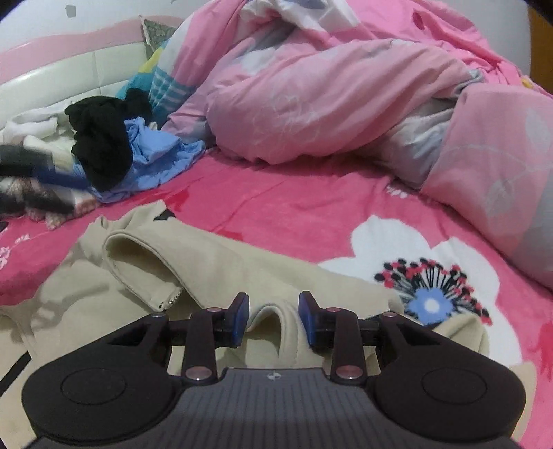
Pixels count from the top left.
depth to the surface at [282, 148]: 0.40 m
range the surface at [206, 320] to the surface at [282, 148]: 0.36 m
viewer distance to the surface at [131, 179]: 0.38 m
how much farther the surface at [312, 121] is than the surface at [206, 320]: 0.27 m
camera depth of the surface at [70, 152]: 0.35 m
